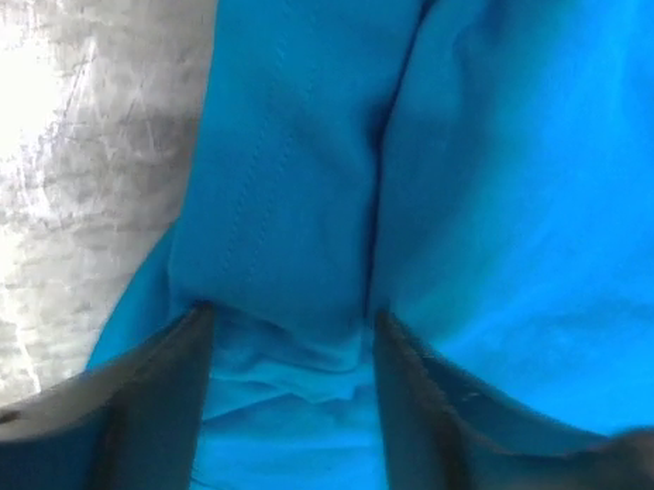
From the lens, the spot at pixel (193, 363) is about 122 millimeters away.
The estimated depth of the spot at pixel (300, 368) from the camera is 154 millimeters.
Checking the spot at pixel (396, 469) against the spot at pixel (651, 348), the one with less depth is the spot at pixel (396, 469).
The photo places the spot at pixel (567, 107) at a depth of 110 millimeters.
The z-distance from the camera to the spot at pixel (205, 244) is 128 millimeters.
The real-world distance between the spot at pixel (300, 368) and the spot at pixel (193, 363) is approximately 40 millimeters.
The z-distance from the camera to the spot at pixel (237, 379) is 156 millimeters.
